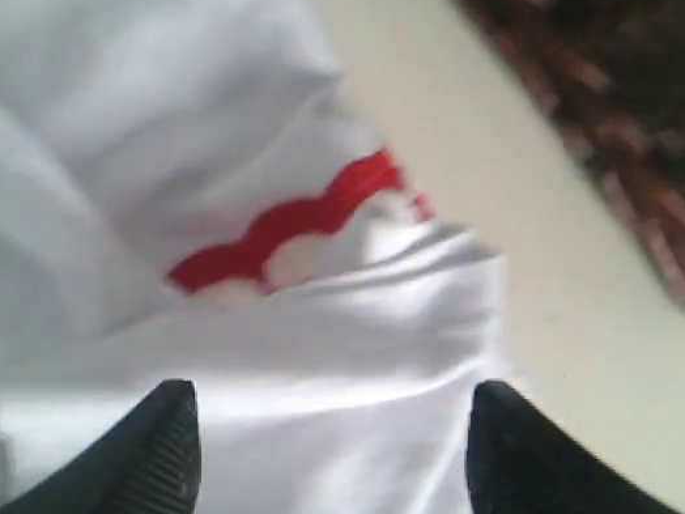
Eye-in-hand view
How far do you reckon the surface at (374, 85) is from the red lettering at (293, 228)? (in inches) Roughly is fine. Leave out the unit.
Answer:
3
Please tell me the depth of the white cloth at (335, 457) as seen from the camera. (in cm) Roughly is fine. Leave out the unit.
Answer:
22
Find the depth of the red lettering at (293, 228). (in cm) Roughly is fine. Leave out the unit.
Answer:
21
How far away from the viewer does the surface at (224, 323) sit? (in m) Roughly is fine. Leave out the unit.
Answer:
0.20
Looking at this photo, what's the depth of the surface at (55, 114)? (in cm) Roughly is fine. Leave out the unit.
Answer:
18
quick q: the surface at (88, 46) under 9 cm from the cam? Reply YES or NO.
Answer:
NO
